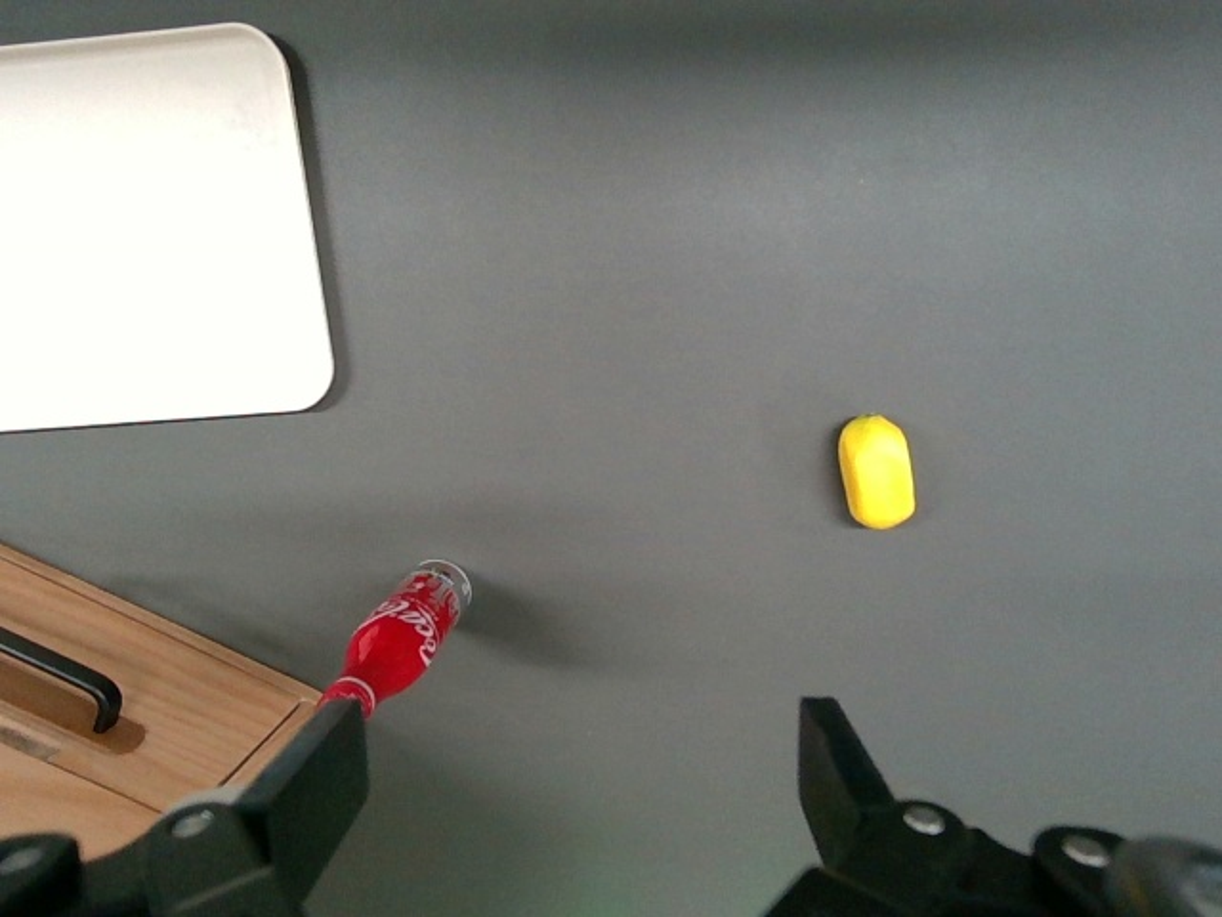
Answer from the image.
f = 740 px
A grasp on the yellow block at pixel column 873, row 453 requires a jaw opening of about 4.4 centimetres.
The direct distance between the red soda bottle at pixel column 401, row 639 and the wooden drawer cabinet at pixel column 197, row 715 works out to 19.0 centimetres.
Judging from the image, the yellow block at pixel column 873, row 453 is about 8.1 centimetres long.
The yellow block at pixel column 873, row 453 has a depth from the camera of 50.1 centimetres.
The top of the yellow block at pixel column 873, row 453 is 4.8 centimetres above the table.
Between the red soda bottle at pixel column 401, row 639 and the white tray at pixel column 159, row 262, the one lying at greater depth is the white tray.
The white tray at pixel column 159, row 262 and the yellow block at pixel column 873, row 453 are 53.6 centimetres apart.
